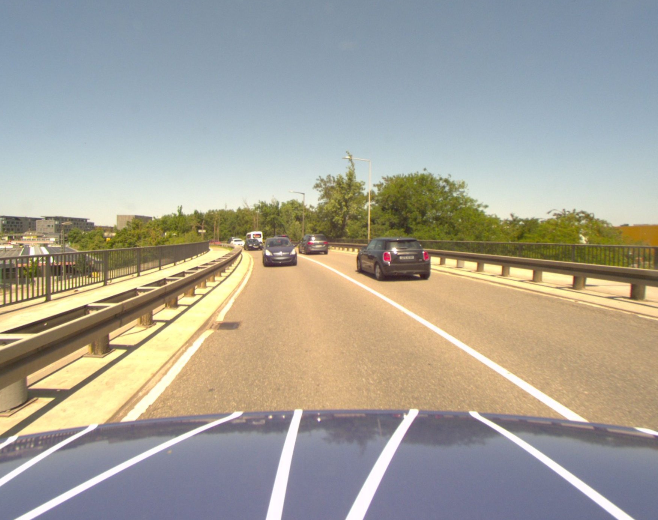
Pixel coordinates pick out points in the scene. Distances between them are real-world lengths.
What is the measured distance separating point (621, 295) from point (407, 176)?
3509 centimetres

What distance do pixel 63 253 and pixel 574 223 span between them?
47.6 m

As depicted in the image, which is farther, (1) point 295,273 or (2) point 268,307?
(1) point 295,273

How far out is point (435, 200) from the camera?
3302 cm

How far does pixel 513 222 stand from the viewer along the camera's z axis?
41864 mm

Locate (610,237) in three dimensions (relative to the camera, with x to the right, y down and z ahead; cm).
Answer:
(2844, -241, 3740)

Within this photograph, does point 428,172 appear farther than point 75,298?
Yes

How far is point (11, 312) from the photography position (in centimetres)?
571

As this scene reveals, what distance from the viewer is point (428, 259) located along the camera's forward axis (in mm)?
10244

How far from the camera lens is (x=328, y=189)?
146ft

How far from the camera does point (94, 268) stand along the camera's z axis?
8.46 meters

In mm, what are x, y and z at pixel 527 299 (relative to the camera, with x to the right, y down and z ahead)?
(4622, 892, 8541)

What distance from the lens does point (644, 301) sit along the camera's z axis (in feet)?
23.8

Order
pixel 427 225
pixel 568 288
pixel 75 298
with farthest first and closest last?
pixel 427 225, pixel 568 288, pixel 75 298

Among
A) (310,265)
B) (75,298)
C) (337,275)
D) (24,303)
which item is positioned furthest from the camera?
(310,265)

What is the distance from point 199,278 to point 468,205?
3310 centimetres

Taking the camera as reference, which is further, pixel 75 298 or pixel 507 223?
pixel 507 223

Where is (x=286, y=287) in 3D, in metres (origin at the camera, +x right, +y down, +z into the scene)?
(-1.40, 0.88, 10.84)

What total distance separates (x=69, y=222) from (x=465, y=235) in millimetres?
33296

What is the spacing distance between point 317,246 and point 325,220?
2191 centimetres

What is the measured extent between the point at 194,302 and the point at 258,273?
7.32 metres

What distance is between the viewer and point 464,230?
1296 inches

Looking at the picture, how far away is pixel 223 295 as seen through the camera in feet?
29.7
